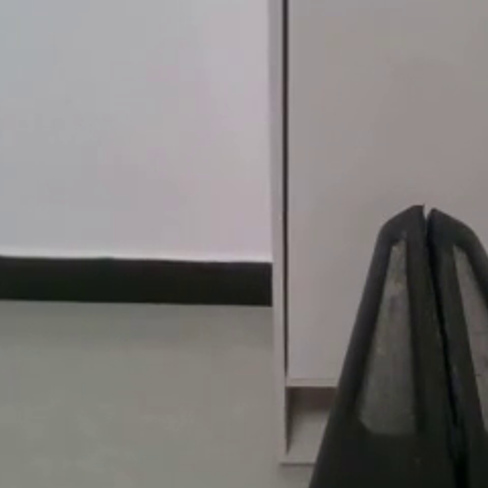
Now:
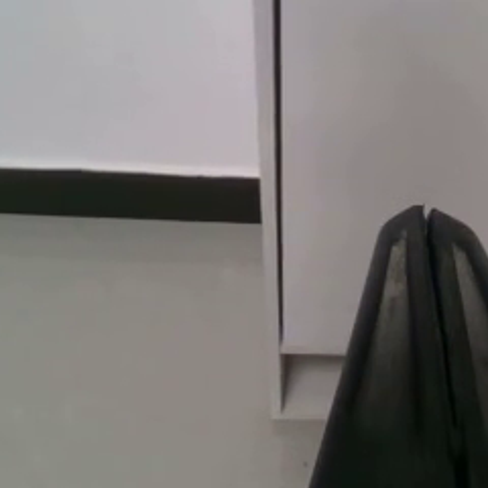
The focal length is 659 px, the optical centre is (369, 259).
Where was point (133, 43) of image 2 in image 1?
[165, 149]
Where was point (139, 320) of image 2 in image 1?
[160, 384]
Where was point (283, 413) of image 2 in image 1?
[289, 455]
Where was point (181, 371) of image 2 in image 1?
[198, 426]
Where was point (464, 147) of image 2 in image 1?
[429, 191]
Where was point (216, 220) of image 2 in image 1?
[231, 303]
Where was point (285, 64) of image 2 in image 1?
[296, 128]
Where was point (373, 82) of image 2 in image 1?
[358, 141]
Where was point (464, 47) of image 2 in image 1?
[422, 114]
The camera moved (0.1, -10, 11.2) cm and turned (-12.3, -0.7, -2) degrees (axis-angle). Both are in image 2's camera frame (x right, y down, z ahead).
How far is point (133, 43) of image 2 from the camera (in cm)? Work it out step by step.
Match in image 1: (165, 149)
Lens distortion: small
Without the rotation = (165, 149) rotated by (12.3, 0.7, 2) degrees = (168, -11)
Parallax in y = -11 - 43 = -54 px
Pixels from centre = -11 - 259 = -270 px
Depth = (focal length · move down - pixels from centre · move ahead) / parallax = (659 · (-10) - (-270) · 11.2) / (-54) = (-6590 - (-3024)) / (-54) = -3566 / (-54) = 66.0 cm
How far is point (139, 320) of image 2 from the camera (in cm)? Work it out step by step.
Match in image 1: (160, 384)
Lens distortion: small
Without the rotation = (160, 384) rotated by (12.3, 0.7, 2) degrees = (170, 234)
Parallax in y = 234 - 320 = -86 px
Pixels from centre = 234 - 259 = -25 px
Depth = (focal length · move down - pixels from centre · move ahead) / parallax = (659 · (-10) - (-25) · 11.2) / (-86) = (-6590 - (-280)) / (-86) = -6310 / (-86) = 73.4 cm
